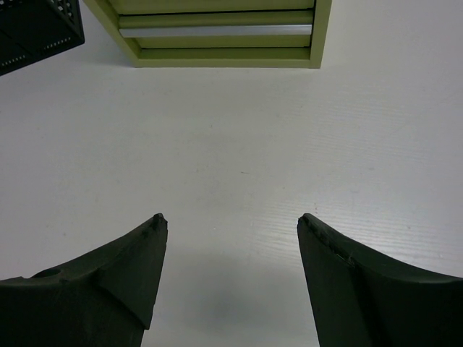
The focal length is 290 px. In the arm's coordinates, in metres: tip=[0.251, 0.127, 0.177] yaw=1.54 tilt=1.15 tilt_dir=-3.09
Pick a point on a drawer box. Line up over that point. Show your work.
Drawer box: at (160, 32)
Going straight down, the gripper lands at: (263, 244)
Offset right in the image ≈ -0.112 m
Offset up in the image ≈ 0.252 m
Image right, in the arm's axes = (cos(yaw), sin(yaw)) = (cos(1.54), sin(1.54)) = (0.031, 1.000)
Image up, in the arm's axes = (-sin(yaw), cos(yaw)) = (-1.000, 0.031)
Move = offset right * image right + offset up * image up = -0.112 * (0.031, 1.000) + 0.252 * (-1.000, 0.031) = (-0.255, -0.104) m
Target = tip + move = (0.251, 0.127) + (-0.255, -0.104) = (-0.004, 0.023) m
Length of the move = sqrt((-0.255)^2 + (-0.104)^2) = 0.275 m
Lined up before moving (within 0.02 m)? 0.275 >= 0.02, so no
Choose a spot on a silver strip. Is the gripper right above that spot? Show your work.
Silver strip: at (291, 29)
Going straight down, the gripper lands at: (263, 244)
Offset right in the image ≈ 0.047 m
Offset up in the image ≈ 0.228 m
Image right, in the arm's axes = (cos(yaw), sin(yaw)) = (cos(1.54), sin(1.54)) = (0.031, 1.000)
Image up, in the arm's axes = (-sin(yaw), cos(yaw)) = (-1.000, 0.031)
Move = offset right * image right + offset up * image up = 0.047 * (0.031, 1.000) + 0.228 * (-1.000, 0.031) = (-0.227, 0.054) m
Target = tip + move = (0.251, 0.127) + (-0.227, 0.054) = (0.024, 0.181) m
Length of the move = sqrt((-0.227)^2 + 0.054^2) = 0.233 m
Lined up (within 0.02 m)? 0.233 >= 0.02, so no
